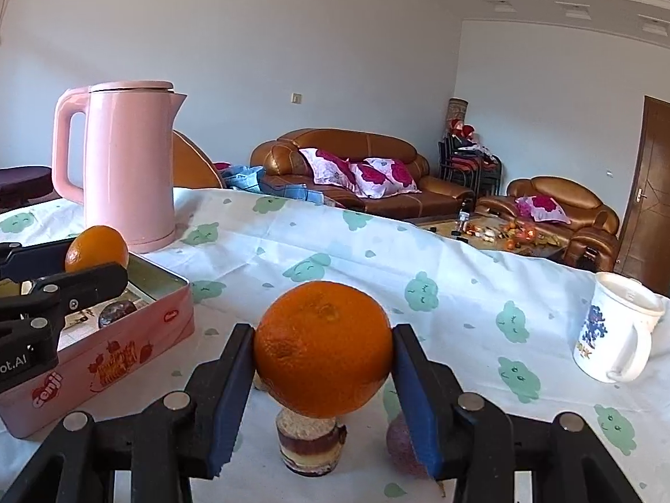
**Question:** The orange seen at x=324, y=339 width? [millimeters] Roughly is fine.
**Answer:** 43 millimetres

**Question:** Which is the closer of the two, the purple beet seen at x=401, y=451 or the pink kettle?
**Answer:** The purple beet

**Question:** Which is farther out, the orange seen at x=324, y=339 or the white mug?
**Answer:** The white mug

